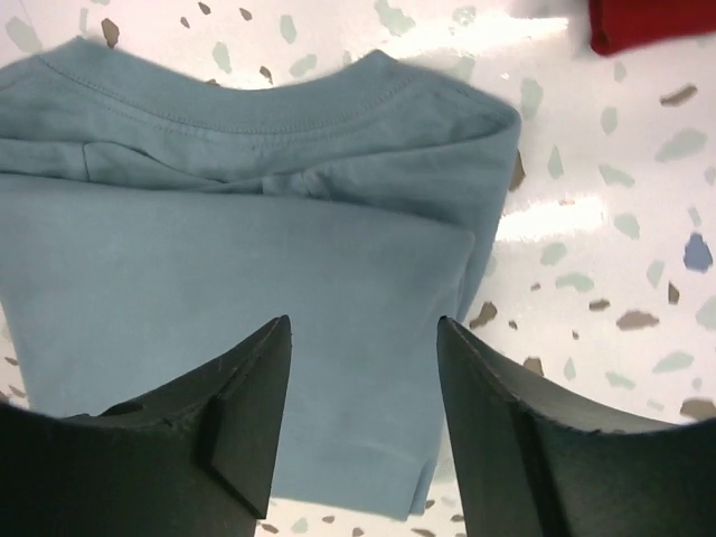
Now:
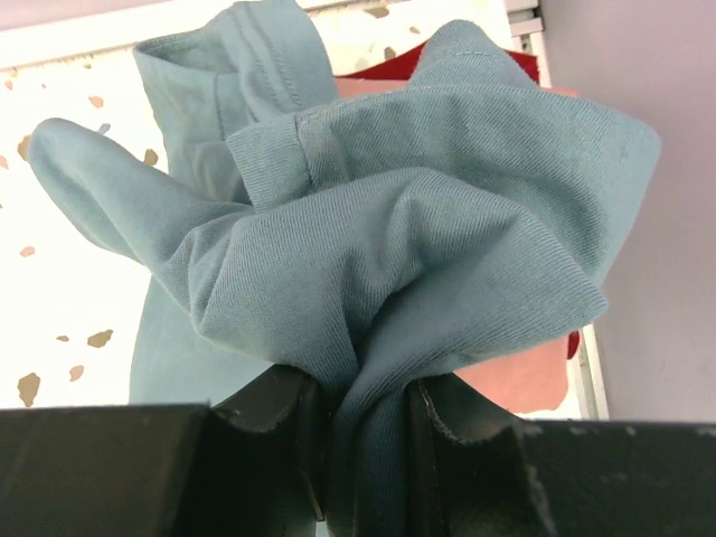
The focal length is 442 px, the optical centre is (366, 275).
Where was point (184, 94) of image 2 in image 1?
out of view
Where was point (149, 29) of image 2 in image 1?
out of view
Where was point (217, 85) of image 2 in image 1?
out of view
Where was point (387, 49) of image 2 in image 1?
out of view
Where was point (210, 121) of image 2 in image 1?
out of view
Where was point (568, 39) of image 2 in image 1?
out of view
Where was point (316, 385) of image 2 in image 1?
on the gripper
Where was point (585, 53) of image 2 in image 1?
out of view
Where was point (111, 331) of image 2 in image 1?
out of view
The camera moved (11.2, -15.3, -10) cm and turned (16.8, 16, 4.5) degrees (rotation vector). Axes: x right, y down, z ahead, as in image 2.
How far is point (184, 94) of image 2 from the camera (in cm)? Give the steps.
Same point in image 1: out of view, so can't triangulate
Depth ≈ 18.6 cm
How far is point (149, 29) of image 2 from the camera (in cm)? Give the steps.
Same point in image 1: out of view, so can't triangulate
Depth ≈ 28.1 cm
